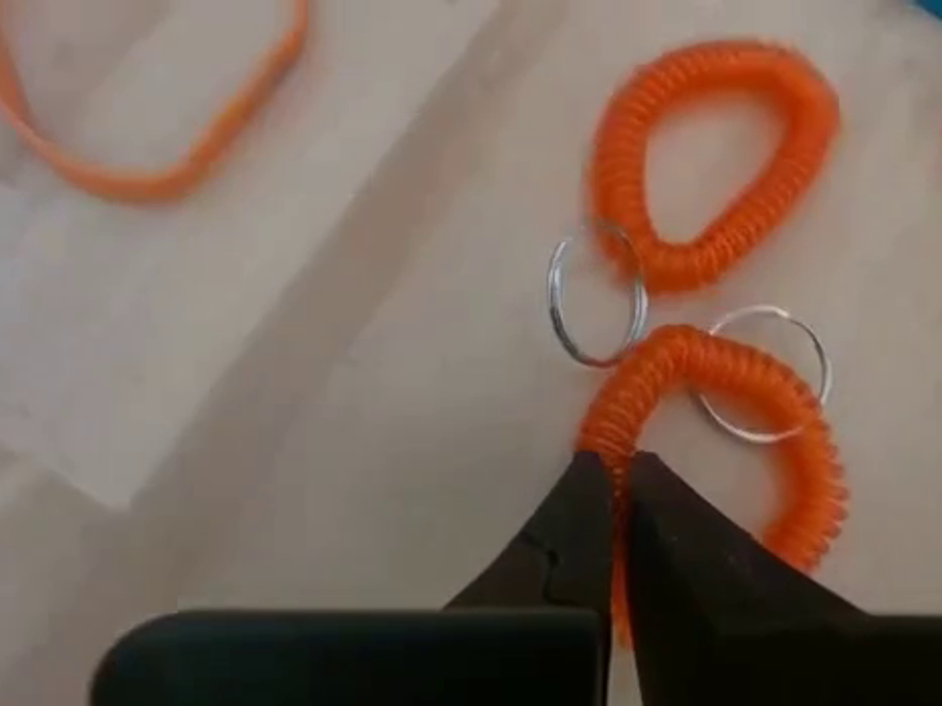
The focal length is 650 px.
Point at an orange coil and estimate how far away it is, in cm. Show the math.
Pixel: (751, 67)
Endpoints: (642, 70), (773, 228)
Span in pixels = √((773 − 642)² + (228 − 70)²) = 205 px
Actual span ≈ 3.9 cm
Distance from the camera = focal length × actual span ÷ span in pixels = 650 × 3.9 ÷ 205 = 12.4 cm
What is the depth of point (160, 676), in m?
0.033
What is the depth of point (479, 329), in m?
0.112
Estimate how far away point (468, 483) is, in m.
0.108
